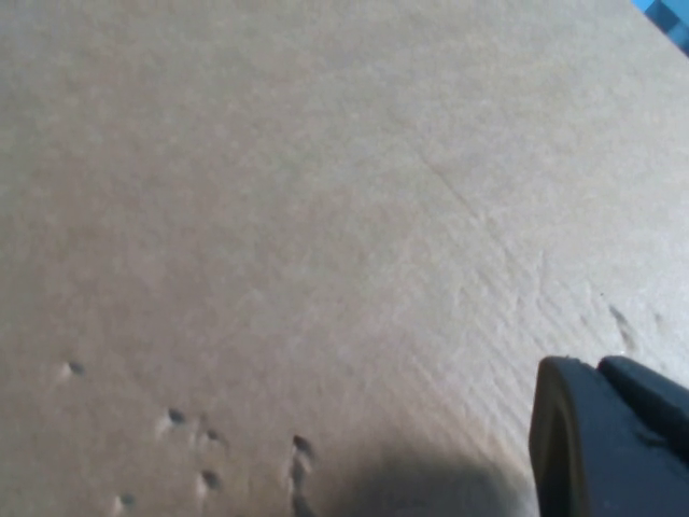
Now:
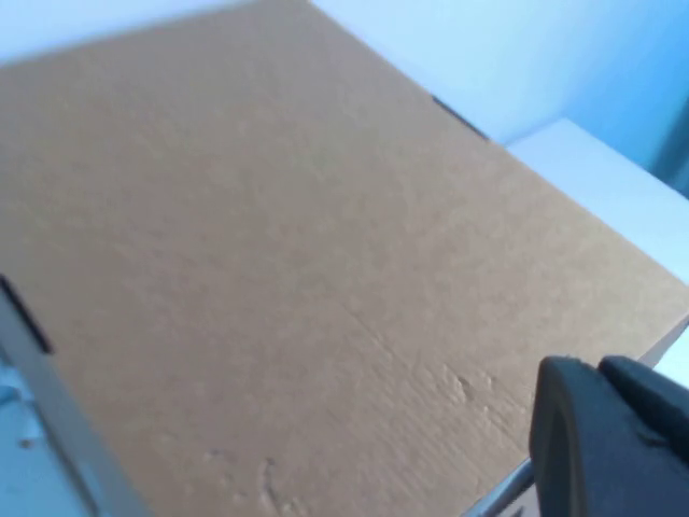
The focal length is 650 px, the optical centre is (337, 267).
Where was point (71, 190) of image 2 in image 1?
out of view
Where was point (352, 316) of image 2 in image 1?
[435, 171]
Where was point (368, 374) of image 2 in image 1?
[471, 281]
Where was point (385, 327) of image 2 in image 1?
[491, 202]
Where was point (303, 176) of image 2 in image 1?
out of view
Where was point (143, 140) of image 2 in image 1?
out of view
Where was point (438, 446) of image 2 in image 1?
hidden
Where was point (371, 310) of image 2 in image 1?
[466, 168]
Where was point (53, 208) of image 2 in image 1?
out of view
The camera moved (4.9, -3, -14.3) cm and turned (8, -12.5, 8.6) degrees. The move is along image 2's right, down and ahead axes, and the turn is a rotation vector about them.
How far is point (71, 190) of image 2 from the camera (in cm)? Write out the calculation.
In image 1: out of view, so can't triangulate
Estimated depth ≈ 31.6 cm
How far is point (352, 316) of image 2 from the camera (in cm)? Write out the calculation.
In image 1: (435, 171)
Lens distortion: small
Without the rotation = (435, 171) rotated by (-8, 12.5, -8.6) degrees = (575, 235)
Parallax in x = 575 - 352 = 223 px
Pixels from centre = 575 - 337 = 238 px
Depth = (focal length * move right - pixels from centre * move ahead) / parallax = (650 * 4.9 - 238 * (-14.3)) / 223 = (3185 - (-3403.4)) / 223 = 6588.4 / 223 = 29.5 cm
